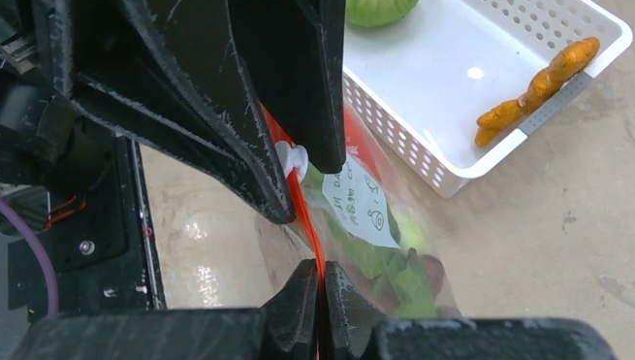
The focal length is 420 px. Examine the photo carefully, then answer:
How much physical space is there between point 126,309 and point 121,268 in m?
0.038

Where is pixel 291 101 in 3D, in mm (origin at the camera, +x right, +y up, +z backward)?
(-9, 27, -142)

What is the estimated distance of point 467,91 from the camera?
429mm

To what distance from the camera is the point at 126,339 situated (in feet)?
0.109

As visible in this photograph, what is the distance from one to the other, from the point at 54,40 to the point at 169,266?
333 mm

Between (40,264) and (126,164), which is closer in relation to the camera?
(40,264)

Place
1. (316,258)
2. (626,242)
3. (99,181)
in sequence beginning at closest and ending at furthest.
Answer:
(316,258), (626,242), (99,181)

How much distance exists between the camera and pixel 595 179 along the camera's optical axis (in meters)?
0.383

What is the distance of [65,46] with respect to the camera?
9.3cm

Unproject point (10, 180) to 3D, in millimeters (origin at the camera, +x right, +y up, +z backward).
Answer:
(-254, -1, -351)

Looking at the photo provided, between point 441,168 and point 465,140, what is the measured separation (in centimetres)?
8.8

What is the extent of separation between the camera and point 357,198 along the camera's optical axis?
19.1 cm

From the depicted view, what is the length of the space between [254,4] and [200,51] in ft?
0.148

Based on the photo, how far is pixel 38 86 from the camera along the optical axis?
1.086ft

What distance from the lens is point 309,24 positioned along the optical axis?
0.373 feet

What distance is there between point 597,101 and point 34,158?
1.694 ft

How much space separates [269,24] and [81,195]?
15.09 inches

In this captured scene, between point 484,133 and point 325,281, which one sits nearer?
point 325,281

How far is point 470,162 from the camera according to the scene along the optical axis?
0.399m

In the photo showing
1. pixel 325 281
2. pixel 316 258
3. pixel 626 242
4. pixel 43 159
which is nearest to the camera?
pixel 325 281

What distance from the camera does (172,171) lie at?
0.440 m

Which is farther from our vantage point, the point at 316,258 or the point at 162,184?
the point at 162,184

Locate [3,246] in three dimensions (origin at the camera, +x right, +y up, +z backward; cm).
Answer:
(-31.0, -6.6, -42.2)
